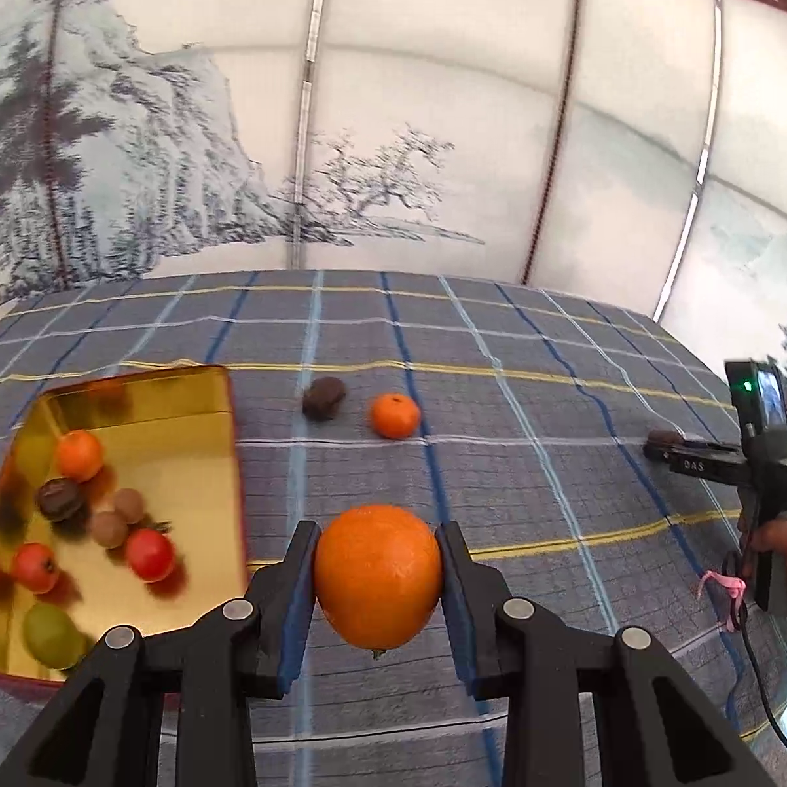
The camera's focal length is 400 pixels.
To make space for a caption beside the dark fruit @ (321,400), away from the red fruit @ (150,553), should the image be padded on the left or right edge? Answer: right
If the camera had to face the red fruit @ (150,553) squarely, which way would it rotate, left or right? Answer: left
